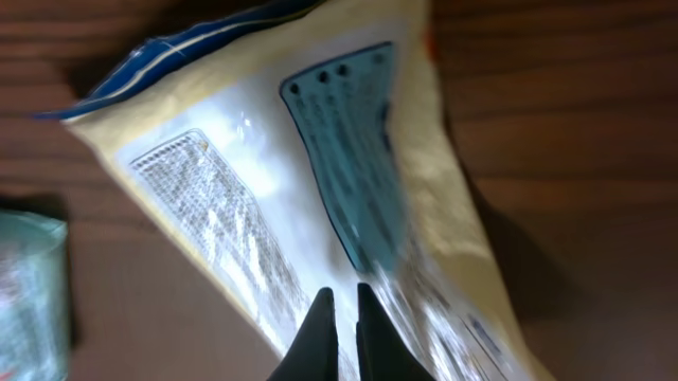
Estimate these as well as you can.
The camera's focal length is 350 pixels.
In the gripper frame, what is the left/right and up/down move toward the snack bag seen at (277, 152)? left by 2.3 centimetres, up by 2.8 centimetres
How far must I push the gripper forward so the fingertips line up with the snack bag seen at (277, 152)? 5.6 centimetres
